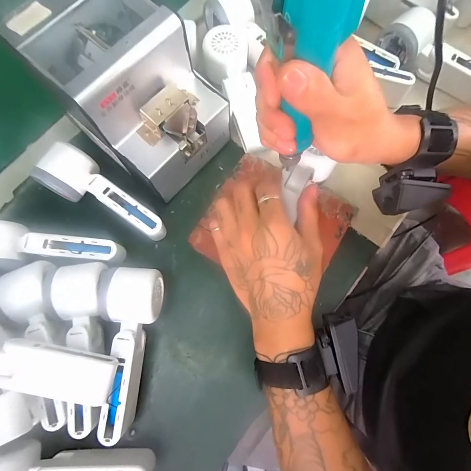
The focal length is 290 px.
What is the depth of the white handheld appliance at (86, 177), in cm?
34.4
